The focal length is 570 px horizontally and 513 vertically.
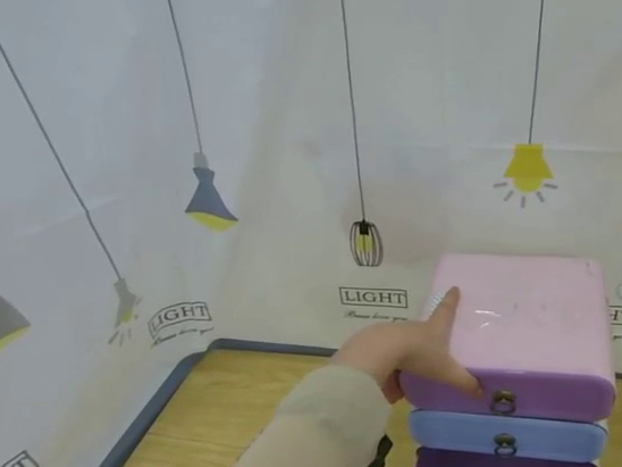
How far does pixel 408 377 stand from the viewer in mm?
513

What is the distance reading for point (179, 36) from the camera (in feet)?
2.105

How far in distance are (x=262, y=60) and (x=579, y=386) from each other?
1.540 feet

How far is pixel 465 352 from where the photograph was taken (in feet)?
1.664

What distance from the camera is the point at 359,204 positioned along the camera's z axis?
68.8 centimetres

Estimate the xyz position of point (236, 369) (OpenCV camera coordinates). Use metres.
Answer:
(-0.103, 0.217, 0.846)

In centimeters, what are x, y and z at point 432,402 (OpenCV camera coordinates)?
(11.4, 18.1, 52.7)

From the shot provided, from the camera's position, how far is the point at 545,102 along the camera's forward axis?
55.6 centimetres

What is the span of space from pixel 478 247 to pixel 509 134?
15.3 cm

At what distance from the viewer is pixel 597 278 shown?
1.796 ft

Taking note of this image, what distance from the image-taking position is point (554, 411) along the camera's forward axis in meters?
0.483

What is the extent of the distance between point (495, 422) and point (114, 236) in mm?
444

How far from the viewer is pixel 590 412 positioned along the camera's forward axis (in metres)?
0.468

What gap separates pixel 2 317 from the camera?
58.4 cm

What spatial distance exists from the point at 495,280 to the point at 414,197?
147 mm

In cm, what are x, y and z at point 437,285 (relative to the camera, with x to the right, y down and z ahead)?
(13.8, 6.3, 61.6)

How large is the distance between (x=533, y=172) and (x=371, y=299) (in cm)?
28.8
